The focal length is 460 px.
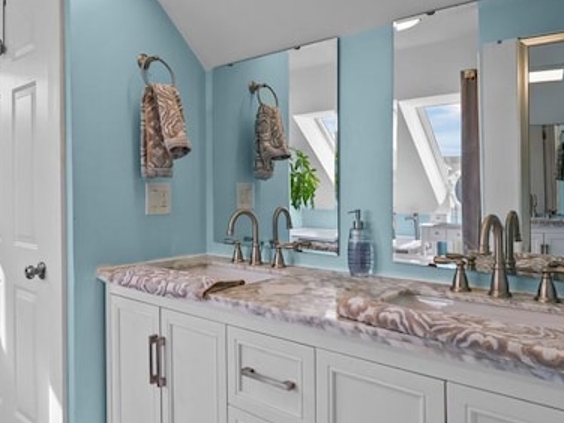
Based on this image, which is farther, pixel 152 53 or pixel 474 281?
pixel 152 53

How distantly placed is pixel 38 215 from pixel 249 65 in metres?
1.10

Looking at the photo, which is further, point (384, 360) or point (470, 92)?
point (470, 92)

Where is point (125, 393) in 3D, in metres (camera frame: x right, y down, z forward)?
(-0.58, 0.67, 1.66)

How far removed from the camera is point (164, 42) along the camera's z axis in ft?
6.38

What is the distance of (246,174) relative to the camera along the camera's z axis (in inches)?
80.1

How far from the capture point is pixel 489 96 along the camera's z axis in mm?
1502

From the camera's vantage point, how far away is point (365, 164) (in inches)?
68.0

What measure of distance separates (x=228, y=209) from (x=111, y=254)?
57cm

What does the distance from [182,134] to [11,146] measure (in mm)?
833

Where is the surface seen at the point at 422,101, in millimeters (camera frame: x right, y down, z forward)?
(459, -373, 1602)

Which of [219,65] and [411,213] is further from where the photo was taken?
[219,65]

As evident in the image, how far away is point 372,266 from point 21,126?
5.09ft

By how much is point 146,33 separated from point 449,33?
1169mm

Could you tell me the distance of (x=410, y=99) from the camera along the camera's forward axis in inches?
63.8

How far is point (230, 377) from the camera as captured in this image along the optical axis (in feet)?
4.47

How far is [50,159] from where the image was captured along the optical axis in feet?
5.46

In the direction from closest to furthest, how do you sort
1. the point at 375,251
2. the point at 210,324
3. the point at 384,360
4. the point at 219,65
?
1. the point at 384,360
2. the point at 210,324
3. the point at 375,251
4. the point at 219,65

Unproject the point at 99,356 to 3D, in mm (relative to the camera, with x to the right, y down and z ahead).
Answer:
(-710, 560, 1719)

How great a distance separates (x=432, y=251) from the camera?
5.24 feet

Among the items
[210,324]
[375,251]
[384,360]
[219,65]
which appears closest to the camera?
[384,360]

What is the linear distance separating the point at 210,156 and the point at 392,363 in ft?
4.44

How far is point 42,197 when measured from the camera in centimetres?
172
